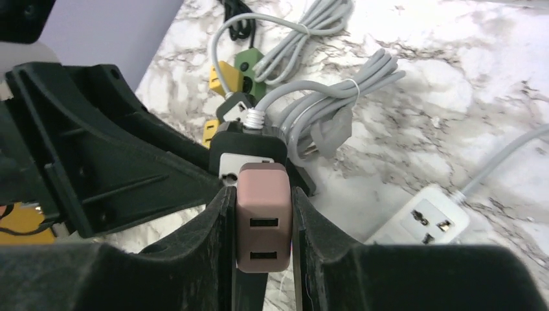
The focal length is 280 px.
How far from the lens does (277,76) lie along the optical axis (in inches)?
15.95

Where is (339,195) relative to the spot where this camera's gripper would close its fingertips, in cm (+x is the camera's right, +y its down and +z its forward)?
(8.2, 2.8, 19.0)

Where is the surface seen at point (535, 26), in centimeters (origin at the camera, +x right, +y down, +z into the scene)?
(26.0, -13.1, 27.9)

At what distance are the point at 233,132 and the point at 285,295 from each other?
0.252 metres

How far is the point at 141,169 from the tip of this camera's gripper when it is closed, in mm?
79

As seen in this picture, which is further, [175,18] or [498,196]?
[175,18]

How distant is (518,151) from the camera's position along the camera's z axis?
262 millimetres

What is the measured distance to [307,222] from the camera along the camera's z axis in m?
0.093

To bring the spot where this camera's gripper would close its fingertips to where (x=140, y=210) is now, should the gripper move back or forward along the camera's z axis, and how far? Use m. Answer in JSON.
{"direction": "forward", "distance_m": 0.026}

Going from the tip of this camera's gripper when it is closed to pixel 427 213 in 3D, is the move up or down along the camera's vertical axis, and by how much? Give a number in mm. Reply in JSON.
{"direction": "down", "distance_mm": 34}

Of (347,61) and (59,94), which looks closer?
(59,94)

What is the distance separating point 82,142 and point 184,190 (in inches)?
2.51

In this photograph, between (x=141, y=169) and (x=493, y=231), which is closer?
(x=141, y=169)

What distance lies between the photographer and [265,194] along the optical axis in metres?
0.122

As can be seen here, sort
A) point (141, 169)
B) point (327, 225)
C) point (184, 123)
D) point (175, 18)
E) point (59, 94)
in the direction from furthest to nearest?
1. point (175, 18)
2. point (184, 123)
3. point (141, 169)
4. point (59, 94)
5. point (327, 225)

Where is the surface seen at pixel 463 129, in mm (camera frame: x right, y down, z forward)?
(195, -28, 288)

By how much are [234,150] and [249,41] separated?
1.209 ft

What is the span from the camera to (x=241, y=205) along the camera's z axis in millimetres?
118

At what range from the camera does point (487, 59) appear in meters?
0.293

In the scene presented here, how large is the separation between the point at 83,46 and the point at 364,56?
1.856 ft

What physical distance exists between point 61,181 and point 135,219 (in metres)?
0.044

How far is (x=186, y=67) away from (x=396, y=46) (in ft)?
1.308

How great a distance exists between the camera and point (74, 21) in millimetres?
548

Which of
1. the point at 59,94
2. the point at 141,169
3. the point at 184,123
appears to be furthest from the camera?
the point at 184,123

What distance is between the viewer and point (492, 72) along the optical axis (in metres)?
0.288

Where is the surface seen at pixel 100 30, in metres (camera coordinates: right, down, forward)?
(-0.370, -0.266, 0.586)

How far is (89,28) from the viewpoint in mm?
570
